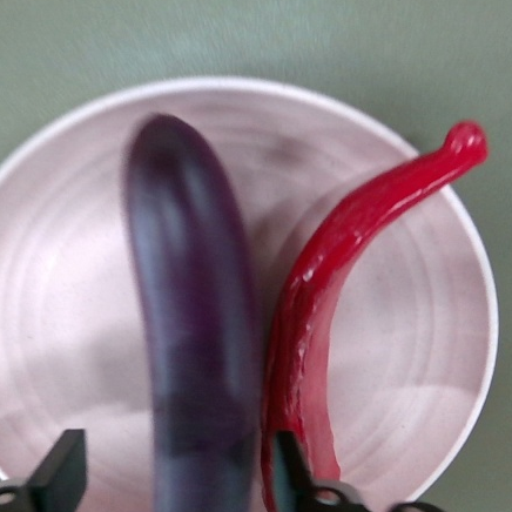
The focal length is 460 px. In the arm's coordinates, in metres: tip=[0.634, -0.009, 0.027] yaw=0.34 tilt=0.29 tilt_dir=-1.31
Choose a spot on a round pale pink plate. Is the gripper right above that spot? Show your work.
Round pale pink plate: pixel (40, 285)
Going straight down, the gripper lands at: (179, 450)
Error right in the picture ≈ -0.052 m
Error up in the picture ≈ 0.054 m
Picture right, in the arm's axes = (cos(yaw), sin(yaw)) = (cos(0.34), sin(0.34)) = (0.943, 0.333)
Picture up, in the arm's axes = (-sin(yaw), cos(yaw)) = (-0.333, 0.943)
Move = error right × picture right + error up × picture up = -0.052 × (0.943, 0.333) + 0.054 × (-0.333, 0.943) = (-0.067, 0.034) m
Goal = tip + move = (0.634, -0.009) + (-0.067, 0.034) = (0.567, 0.025) m
Distance to move = √((-0.067)² + 0.034²) = 0.075 m
Lined up (within 0.02 m)? 0.075 ≥ 0.02, so no
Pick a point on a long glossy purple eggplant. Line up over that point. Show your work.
Long glossy purple eggplant: pixel (193, 344)
Going straight down, the gripper lands at: (179, 450)
Error right in the picture ≈ 0.007 m
Error up in the picture ≈ 0.050 m
Picture right, in the arm's axes = (cos(yaw), sin(yaw)) = (cos(0.34), sin(0.34)) = (0.943, 0.333)
Picture up, in the arm's axes = (-sin(yaw), cos(yaw)) = (-0.333, 0.943)
Move = error right × picture right + error up × picture up = 0.007 × (0.943, 0.333) + 0.050 × (-0.333, 0.943) = (-0.010, 0.049) m
Goal = tip + move = (0.634, -0.009) + (-0.010, 0.049) = (0.624, 0.040) m
Distance to move = √((-0.010)² + 0.049²) = 0.050 m
Already lined up (within 0.02 m)? 0.050 ≥ 0.02, so no
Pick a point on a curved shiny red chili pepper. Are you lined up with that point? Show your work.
Curved shiny red chili pepper: pixel (334, 285)
Going straight down, the gripper lands at: (179, 450)
Error right in the picture ≈ 0.055 m
Error up in the picture ≈ 0.057 m
Picture right, in the arm's axes = (cos(yaw), sin(yaw)) = (cos(0.34), sin(0.34)) = (0.943, 0.333)
Picture up, in the arm's axes = (-sin(yaw), cos(yaw)) = (-0.333, 0.943)
Move = error right × picture right + error up × picture up = 0.055 × (0.943, 0.333) + 0.057 × (-0.333, 0.943) = (0.033, 0.072) m
Goal = tip + move = (0.634, -0.009) + (0.033, 0.072) = (0.667, 0.063) m
Distance to move = √(0.033² + 0.072²) = 0.079 m
Lined up (within 0.02 m)? 0.079 ≥ 0.02, so no
